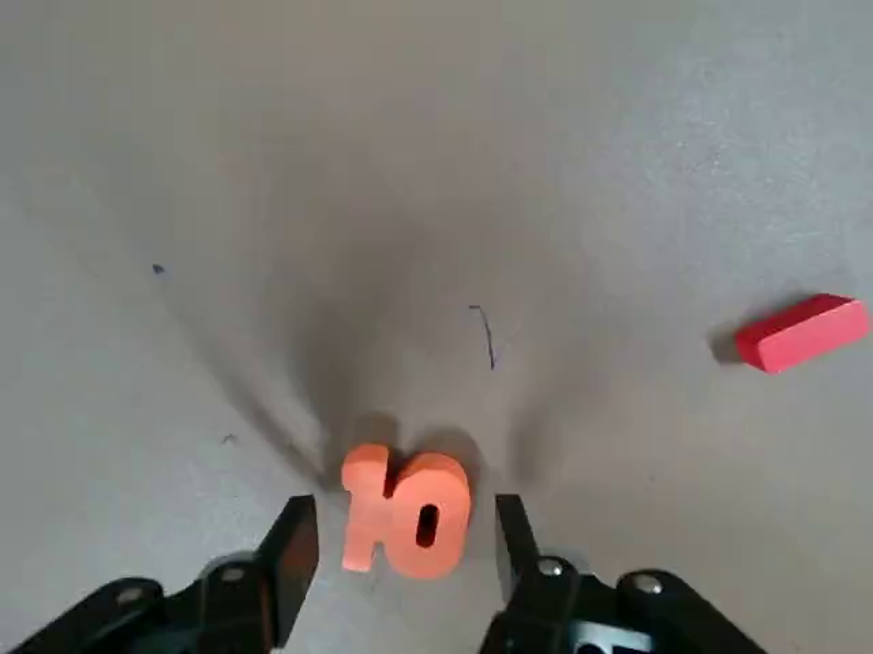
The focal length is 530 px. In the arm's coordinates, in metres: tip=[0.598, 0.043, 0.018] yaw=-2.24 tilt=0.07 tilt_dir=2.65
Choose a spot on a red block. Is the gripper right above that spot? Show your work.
Red block: pixel (823, 323)
Going straight down, the gripper lands at: (409, 510)
Error right in the picture ≈ 0.119 m
Error up in the picture ≈ 0.056 m
Picture right, in the arm's axes = (cos(yaw), sin(yaw)) = (cos(-2.24), sin(-2.24)) = (-0.620, -0.784)
Picture up, in the arm's axes = (-sin(yaw), cos(yaw)) = (0.784, -0.620)
Move = error right · picture right + error up · picture up = 0.119 · (-0.620, -0.784) + 0.056 · (0.784, -0.620) = (-0.030, -0.128) m
Target = tip + move = (0.598, 0.043) + (-0.030, -0.128) = (0.568, -0.085) m
Length of the move = √((-0.030)² + (-0.128)²) = 0.131 m
Lined up (within 0.02 m)? 0.131 ≥ 0.02, so no
